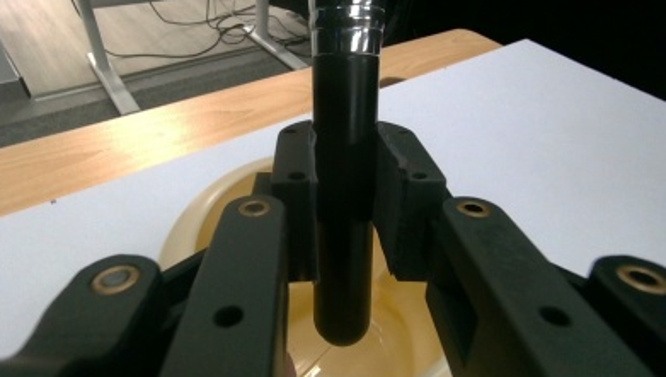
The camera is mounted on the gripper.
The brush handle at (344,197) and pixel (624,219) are 29cm apart.
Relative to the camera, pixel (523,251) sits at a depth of 7cm.
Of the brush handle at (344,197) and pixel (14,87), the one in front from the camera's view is the brush handle at (344,197).
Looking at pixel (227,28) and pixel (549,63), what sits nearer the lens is pixel (549,63).
